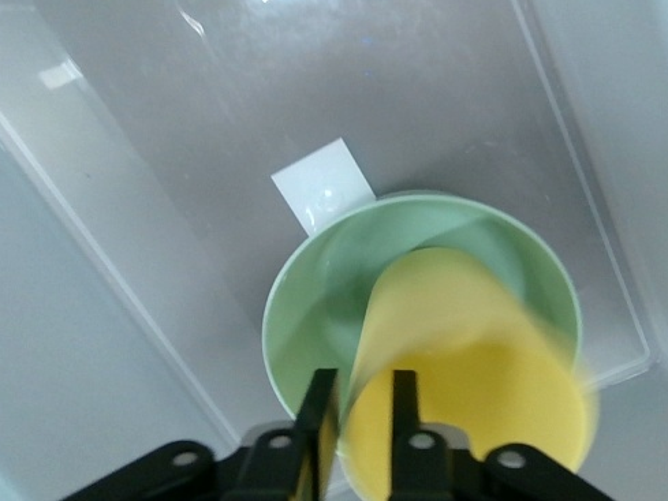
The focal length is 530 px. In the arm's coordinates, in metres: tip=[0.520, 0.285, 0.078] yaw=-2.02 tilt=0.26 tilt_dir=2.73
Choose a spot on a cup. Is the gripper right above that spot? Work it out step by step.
Cup: pixel (469, 380)
Where the gripper would land: (364, 401)
Gap right in the image ~ 0.033 m
Gap up in the image ~ 0.005 m
Image right, in the arm's axes = (cos(yaw), sin(yaw)) = (cos(-2.02), sin(-2.02)) = (-0.434, -0.901)
Image up, in the arm's axes = (-sin(yaw), cos(yaw)) = (0.901, -0.434)
Move = gap right * image right + gap up * image up = 0.033 * (-0.434, -0.901) + 0.005 * (0.901, -0.434) = (-0.010, -0.032) m
Target = tip + move = (0.520, 0.285) + (-0.010, -0.032) = (0.510, 0.253) m
Length of the move = sqrt((-0.010)**2 + (-0.032)**2) = 0.034 m
Lined up (within 0.02 m)? 0.034 >= 0.02, so no
